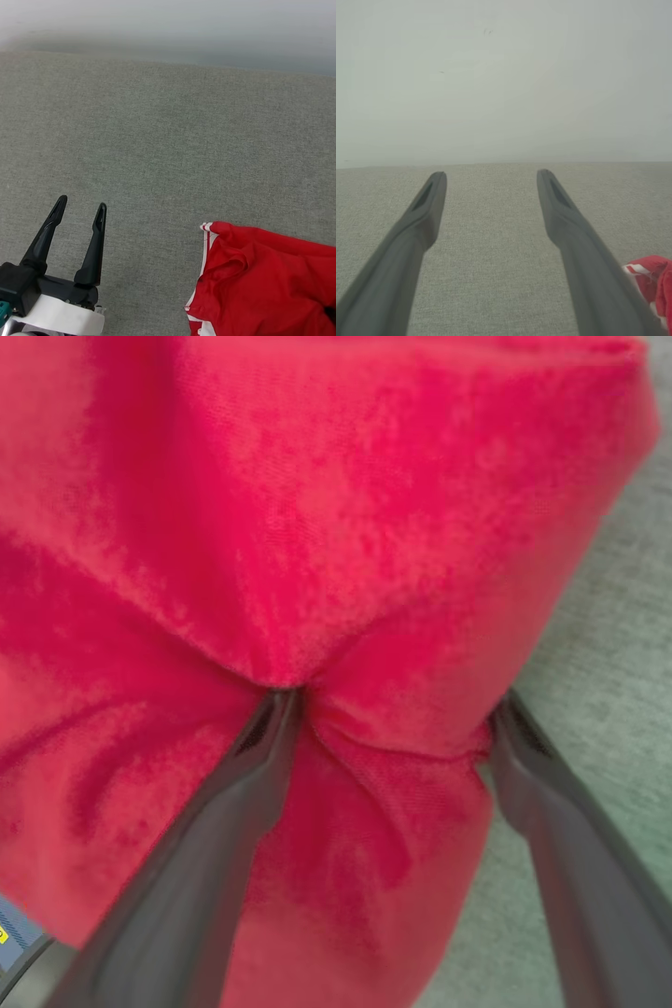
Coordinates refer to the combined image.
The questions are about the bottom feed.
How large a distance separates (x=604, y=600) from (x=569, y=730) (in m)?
0.027

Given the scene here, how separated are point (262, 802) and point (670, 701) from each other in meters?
0.078

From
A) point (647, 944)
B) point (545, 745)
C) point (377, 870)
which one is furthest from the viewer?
point (377, 870)

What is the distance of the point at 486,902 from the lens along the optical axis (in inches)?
3.93

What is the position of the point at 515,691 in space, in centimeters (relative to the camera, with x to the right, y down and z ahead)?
(3.7, 0.4, 9.2)

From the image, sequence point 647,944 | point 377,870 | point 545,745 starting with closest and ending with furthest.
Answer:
point 647,944
point 545,745
point 377,870

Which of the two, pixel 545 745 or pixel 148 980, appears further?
pixel 545 745

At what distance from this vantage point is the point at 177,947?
6.0 centimetres

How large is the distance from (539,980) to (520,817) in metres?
0.052

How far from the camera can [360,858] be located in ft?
0.334

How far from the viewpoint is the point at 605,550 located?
0.261ft

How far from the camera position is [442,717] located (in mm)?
88

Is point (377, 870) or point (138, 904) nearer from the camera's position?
point (138, 904)

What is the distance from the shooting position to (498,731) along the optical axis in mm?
87

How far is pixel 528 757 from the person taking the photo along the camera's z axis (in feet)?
0.256

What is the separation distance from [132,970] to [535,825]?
60 mm

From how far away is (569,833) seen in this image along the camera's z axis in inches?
2.61

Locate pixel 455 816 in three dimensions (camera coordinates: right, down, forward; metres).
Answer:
(0.026, 0.031, 0.096)

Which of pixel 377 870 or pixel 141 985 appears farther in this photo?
pixel 377 870

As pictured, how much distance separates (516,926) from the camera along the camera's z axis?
0.321 feet

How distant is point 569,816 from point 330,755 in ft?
0.170

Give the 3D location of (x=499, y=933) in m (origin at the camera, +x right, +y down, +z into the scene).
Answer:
(0.037, 0.059, 0.100)

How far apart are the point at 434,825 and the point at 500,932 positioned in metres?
0.031
